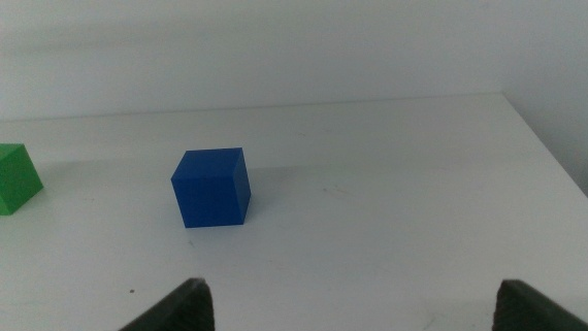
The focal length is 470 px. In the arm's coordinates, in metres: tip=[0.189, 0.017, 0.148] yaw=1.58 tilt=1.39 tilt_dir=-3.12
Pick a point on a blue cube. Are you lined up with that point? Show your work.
Blue cube: pixel (211, 186)
Going straight down, the gripper lands: below the picture
Error right in the picture ≈ -0.111 m
Error up in the picture ≈ 0.246 m
Picture right, in the arm's axes = (cos(yaw), sin(yaw)) = (cos(1.58), sin(1.58)) = (-0.009, 1.000)
Picture up, in the arm's axes = (-sin(yaw), cos(yaw)) = (-1.000, -0.009)
Move = error right × picture right + error up × picture up = -0.111 × (-0.009, 1.000) + 0.246 × (-1.000, -0.009) = (-0.245, -0.113) m
Target = tip + move = (0.189, 0.017) + (-0.245, -0.113) = (-0.056, -0.096) m
Distance to move = √((-0.245)² + (-0.113)²) = 0.270 m
Lined up (within 0.02 m)? 0.270 ≥ 0.02, so no
